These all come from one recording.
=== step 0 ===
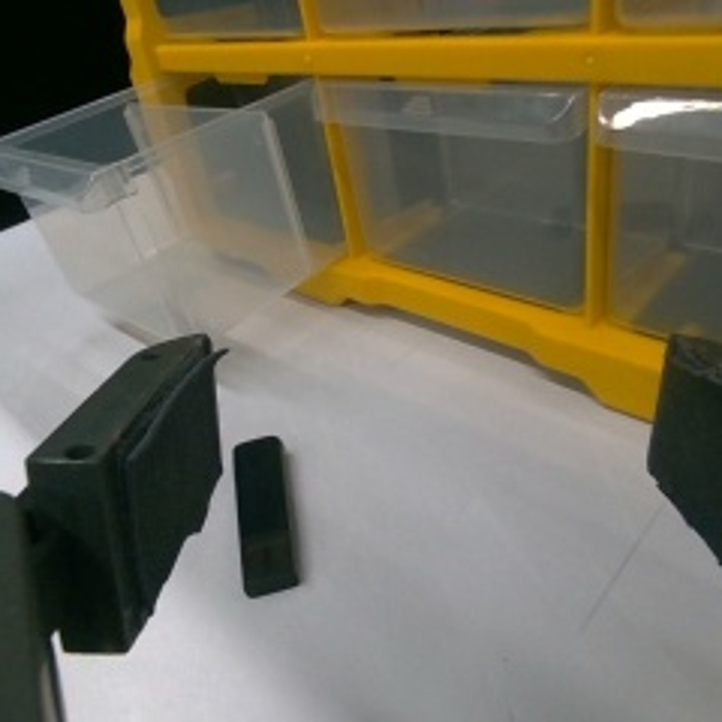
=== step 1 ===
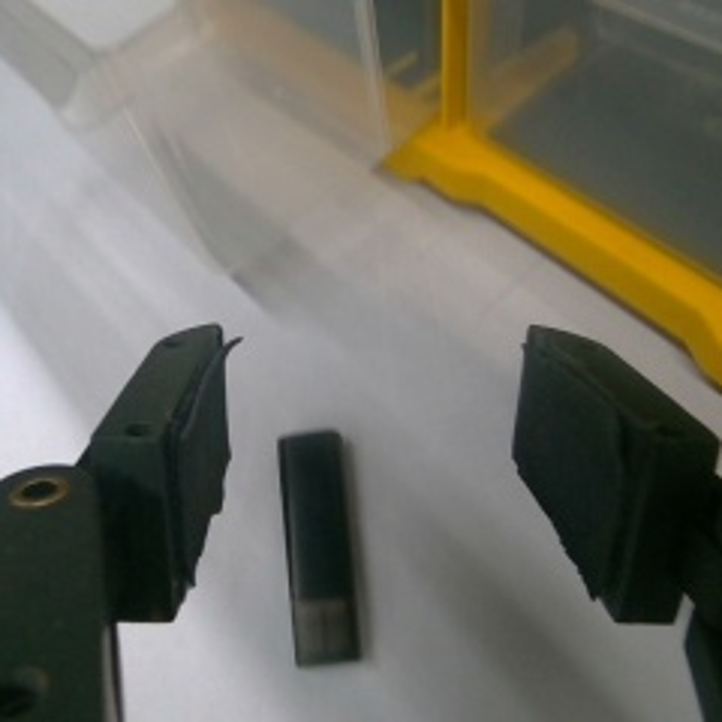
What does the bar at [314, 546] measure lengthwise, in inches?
About 2.3 in.
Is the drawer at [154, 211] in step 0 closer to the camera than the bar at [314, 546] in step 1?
No.
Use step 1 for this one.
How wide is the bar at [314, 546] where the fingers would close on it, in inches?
About 0.7 in.
